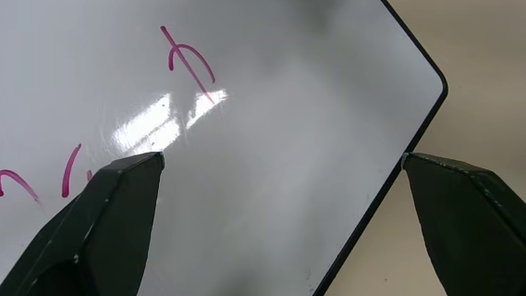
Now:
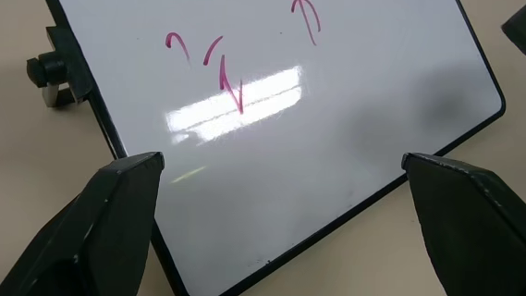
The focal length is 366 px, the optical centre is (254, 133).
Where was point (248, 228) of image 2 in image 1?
out of view
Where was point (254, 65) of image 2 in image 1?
hidden
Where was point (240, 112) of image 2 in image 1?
hidden
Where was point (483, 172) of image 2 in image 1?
on the gripper
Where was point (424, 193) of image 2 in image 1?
on the gripper
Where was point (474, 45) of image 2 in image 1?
[400, 28]
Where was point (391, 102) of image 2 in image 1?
[325, 138]
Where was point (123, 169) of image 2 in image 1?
on the gripper
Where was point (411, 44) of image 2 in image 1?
[332, 55]
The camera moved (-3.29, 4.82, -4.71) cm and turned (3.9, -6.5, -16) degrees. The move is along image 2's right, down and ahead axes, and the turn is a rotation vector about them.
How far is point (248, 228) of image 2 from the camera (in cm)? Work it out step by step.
Match in image 1: out of view, so can't triangulate
Depth by eye: about 17.4 cm
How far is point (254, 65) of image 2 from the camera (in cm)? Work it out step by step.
Match in image 1: hidden, so can't triangulate
Depth by eye: about 19.4 cm
